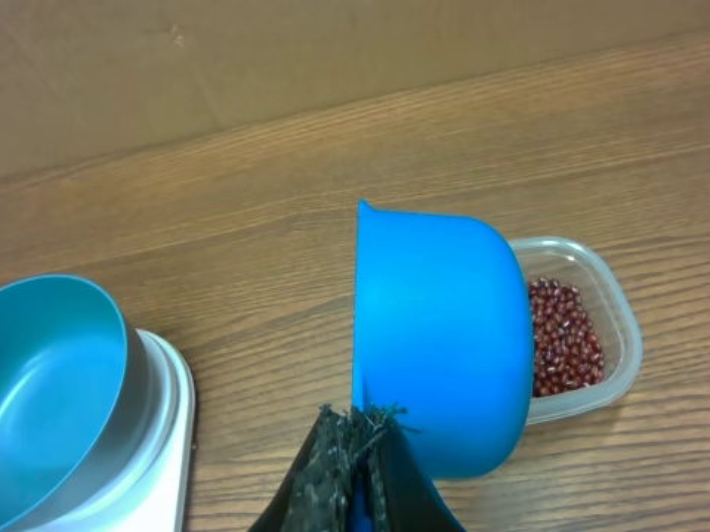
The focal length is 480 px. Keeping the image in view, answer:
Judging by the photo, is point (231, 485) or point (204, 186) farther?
point (204, 186)

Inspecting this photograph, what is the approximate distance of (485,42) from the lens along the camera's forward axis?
0.500 metres

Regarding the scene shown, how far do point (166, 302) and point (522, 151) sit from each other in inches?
14.35

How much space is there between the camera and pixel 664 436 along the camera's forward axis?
306 mm

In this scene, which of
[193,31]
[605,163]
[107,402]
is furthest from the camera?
[193,31]

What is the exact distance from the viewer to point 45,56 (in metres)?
0.475

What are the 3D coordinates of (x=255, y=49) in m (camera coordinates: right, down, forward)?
(-0.100, -0.219, 0.486)

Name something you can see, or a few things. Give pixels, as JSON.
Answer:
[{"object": "scoop", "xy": [441, 348]}]

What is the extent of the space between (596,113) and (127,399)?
1.575 ft

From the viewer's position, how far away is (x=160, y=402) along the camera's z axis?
343 millimetres

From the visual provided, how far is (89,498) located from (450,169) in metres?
0.389

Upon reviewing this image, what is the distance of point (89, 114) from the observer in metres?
0.530

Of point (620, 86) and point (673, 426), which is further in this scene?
point (620, 86)

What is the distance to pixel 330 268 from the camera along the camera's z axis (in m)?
0.428

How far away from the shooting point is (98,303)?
13.51 inches

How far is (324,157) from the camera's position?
0.504 metres

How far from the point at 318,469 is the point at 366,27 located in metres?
0.488

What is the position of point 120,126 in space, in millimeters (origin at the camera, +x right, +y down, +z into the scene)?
(-264, -158, 546)
